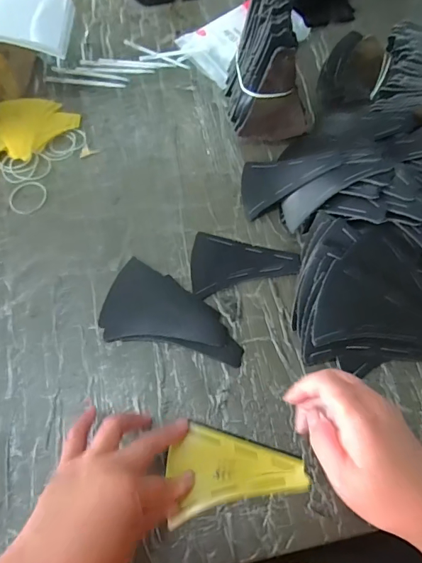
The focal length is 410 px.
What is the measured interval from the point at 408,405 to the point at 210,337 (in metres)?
0.206

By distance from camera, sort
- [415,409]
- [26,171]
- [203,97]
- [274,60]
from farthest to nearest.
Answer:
[203,97], [26,171], [274,60], [415,409]

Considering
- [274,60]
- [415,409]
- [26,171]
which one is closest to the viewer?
[415,409]

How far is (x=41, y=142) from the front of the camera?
21.14 inches

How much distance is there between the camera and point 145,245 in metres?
0.478

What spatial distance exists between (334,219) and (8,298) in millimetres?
362

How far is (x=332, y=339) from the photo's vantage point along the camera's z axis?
39.4 centimetres

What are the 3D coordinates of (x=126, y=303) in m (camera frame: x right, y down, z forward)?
(-0.091, 0.023, 0.449)

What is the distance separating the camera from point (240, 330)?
1.421ft

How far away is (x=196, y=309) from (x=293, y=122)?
26.8 cm

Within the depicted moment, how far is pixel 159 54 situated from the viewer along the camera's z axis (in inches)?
24.07

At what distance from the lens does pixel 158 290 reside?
0.454 meters

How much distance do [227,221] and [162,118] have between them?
186mm

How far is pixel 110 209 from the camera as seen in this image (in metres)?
0.500

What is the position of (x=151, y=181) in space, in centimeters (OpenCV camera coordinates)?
(-7.4, -12.4, 52.0)

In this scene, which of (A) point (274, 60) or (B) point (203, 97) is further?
(B) point (203, 97)

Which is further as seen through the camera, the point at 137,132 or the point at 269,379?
the point at 137,132

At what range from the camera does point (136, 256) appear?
47.1 cm

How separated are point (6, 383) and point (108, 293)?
13.3cm

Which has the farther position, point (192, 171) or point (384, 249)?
point (192, 171)

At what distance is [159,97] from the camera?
583 millimetres

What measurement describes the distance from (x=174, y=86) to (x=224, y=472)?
50.2 centimetres

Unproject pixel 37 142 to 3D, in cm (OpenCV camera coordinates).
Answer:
(-22.0, -17.6, 53.6)
